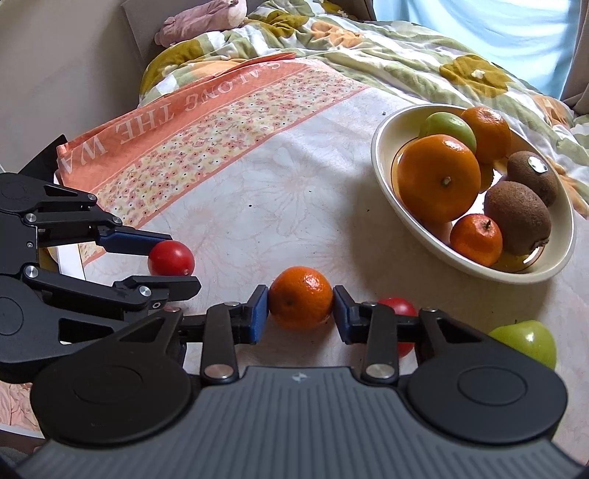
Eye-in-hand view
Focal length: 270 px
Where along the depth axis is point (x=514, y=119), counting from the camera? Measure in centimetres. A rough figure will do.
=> Somewhere near 52 cm.
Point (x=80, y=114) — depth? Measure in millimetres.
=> Its depth is about 876 mm.
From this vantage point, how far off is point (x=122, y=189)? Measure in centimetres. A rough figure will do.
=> That's 26 cm.
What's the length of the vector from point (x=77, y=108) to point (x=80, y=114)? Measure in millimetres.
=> I'd say 32 mm.
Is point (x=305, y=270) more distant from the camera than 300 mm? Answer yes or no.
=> no
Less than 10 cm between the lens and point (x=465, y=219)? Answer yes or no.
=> no
